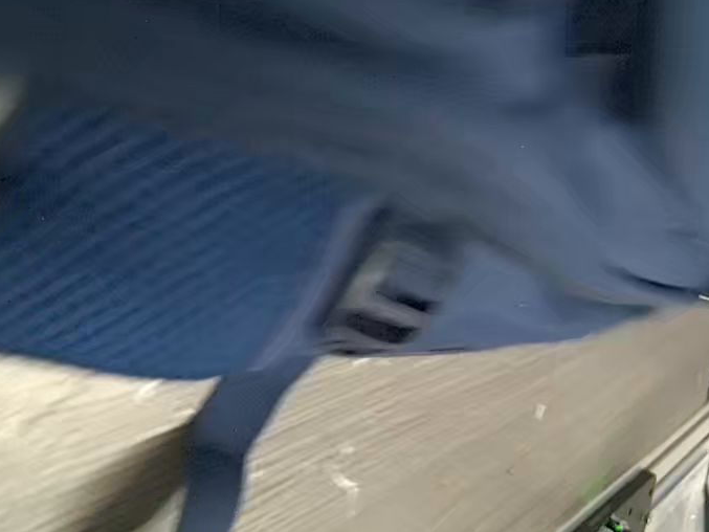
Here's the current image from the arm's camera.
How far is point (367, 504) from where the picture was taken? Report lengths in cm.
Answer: Approximately 28.8 centimeters.
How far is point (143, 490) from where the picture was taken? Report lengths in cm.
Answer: Approximately 20.5 centimeters.
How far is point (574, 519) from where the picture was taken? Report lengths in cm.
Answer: Approximately 46.7 centimeters.
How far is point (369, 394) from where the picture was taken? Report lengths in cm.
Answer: Approximately 27.1 centimeters.
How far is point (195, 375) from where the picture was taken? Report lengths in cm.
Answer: Approximately 15.7 centimeters.
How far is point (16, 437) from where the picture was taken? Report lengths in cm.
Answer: Approximately 17.5 centimeters.
